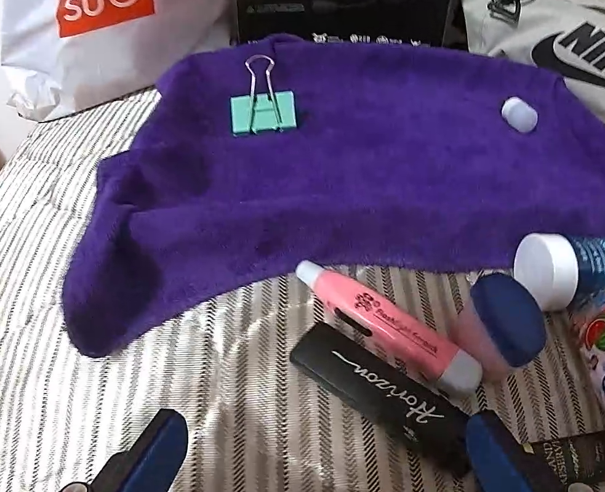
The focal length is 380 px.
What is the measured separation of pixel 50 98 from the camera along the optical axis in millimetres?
293

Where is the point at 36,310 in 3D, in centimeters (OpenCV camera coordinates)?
(-14.5, 2.8, 16.7)

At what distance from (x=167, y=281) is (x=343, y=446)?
0.333 feet

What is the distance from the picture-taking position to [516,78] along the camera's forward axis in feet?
0.946

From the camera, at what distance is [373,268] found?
0.173m

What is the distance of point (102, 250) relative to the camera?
5.39 inches

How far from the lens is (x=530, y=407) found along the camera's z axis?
123 mm

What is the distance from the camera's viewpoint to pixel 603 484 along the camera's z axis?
0.094m

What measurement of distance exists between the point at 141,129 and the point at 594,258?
0.808 ft

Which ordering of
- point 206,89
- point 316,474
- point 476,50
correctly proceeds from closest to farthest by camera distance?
1. point 316,474
2. point 206,89
3. point 476,50

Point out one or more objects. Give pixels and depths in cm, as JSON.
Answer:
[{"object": "purple cloth", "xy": [364, 179], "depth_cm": 20.9}, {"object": "pink highlighter", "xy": [388, 336], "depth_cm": 13.9}, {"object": "small white cap", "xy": [519, 114], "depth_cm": 24.6}, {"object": "teal binder clip", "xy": [263, 111], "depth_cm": 24.0}, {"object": "blue-capped pink jar", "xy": [505, 327], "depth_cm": 11.4}, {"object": "white-capped bottle", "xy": [579, 265], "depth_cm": 13.2}]

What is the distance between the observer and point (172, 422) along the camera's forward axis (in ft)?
0.312

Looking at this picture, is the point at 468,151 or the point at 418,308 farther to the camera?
the point at 468,151

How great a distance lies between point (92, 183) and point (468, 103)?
0.295 m

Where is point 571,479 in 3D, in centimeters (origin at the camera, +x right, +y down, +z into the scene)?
(10.0, 8.2, 9.3)

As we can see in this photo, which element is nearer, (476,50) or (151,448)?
(151,448)

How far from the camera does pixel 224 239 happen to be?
0.505ft

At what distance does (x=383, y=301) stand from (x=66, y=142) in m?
0.302
